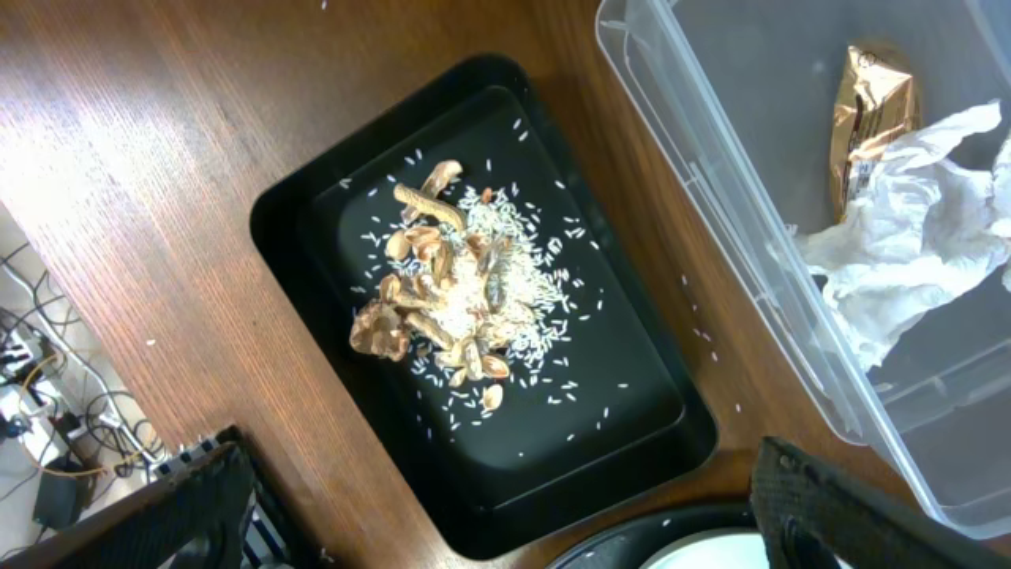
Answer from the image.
Question: What is the real-world size of the shallow black tray at pixel x=507, y=481 at its longest? Report lengths in millimeters. Roughly is fine.
Answer: Around 282 millimeters long.

Question: Of the shallow black tray at pixel x=507, y=481 and the gold wrapper, which is a longer way from the camera?
Answer: The shallow black tray is farther.

Question: Let me know whether the shallow black tray at pixel x=507, y=481 exceeds 100 millimeters in width.
Answer: yep

